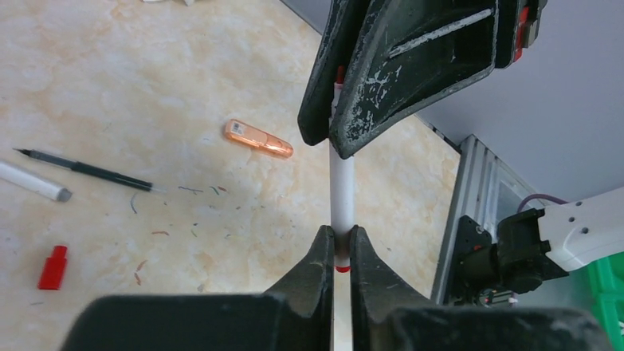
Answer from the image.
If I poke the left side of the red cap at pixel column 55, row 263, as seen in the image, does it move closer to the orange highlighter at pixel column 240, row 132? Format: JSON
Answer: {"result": "yes"}
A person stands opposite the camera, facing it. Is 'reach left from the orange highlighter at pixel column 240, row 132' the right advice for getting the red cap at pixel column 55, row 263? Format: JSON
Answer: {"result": "no"}
